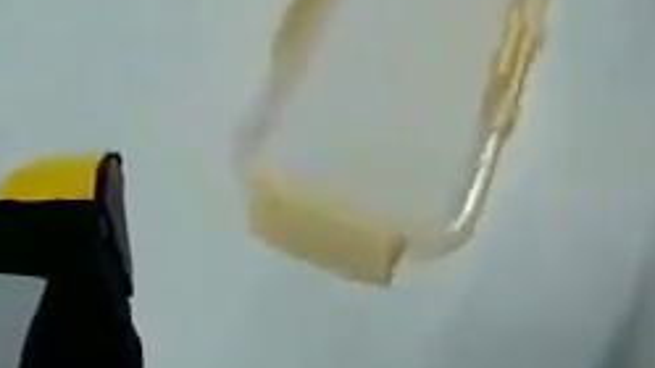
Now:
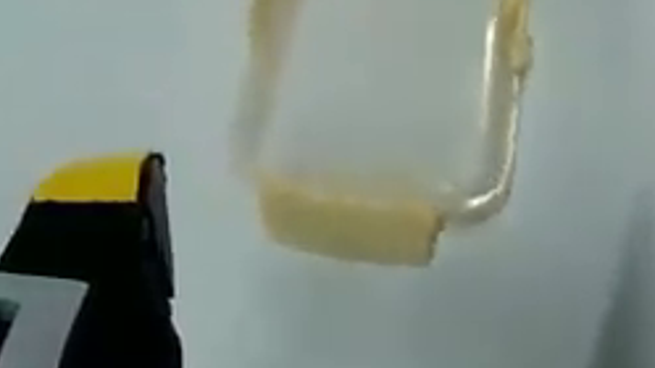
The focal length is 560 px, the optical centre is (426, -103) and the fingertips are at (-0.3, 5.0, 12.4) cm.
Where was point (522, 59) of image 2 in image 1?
[506, 119]
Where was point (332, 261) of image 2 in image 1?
[305, 266]
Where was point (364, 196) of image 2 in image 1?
[343, 210]
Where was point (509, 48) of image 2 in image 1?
[494, 109]
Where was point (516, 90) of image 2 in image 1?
[493, 146]
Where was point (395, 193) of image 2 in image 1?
[373, 212]
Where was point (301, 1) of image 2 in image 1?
[323, 32]
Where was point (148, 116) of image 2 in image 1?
[166, 107]
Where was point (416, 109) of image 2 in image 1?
[406, 143]
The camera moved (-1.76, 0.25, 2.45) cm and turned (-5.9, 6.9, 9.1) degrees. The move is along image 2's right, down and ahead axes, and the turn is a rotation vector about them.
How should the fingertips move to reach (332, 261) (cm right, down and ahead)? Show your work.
In image 1: (305, 266)
Lens distortion: too large to triangulate
Depth by eye ≈ 16.7 cm
Right of the camera ≈ -3.4 cm
Down from the camera ≈ 13.0 cm
From the fingertips = (right, down, depth) − fingertips = (-3.4, 13.0, 16.7) − (-0.3, 5.0, 12.4) = (-3.1, 8.0, 4.3) cm
If I closed now, would that point be between the fingertips? no
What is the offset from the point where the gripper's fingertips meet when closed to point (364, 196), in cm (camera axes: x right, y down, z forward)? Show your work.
In image 1: (343, 210)
Lens distortion: noticeable, but triangulation still works here
Without the rotation = (343, 210) rotated by (5.9, -6.9, -9.1) degrees = (324, 157)
Disparity in x = 324 − 364 = -40 px
Pixels from centre = 324 − 426 = -102 px
Depth = (focal length × move right − pixels from centre × move ahead) / disparity = (560 × (-1.76) − (-102) × 2.45) / (-40) = (-985.6 − (-249.9)) / (-40) = -735.7 / (-40) = 18.4 cm
Right of the camera ≈ -2.3 cm
Down from the camera ≈ 11.0 cm
From the fingertips = (right, down, depth) − fingertips = (-2.3, 11.0, 18.4) − (-0.3, 5.0, 12.4) = (-2.0, 6.0, 6.0) cm
If I closed now, would that point be between the fingertips? no
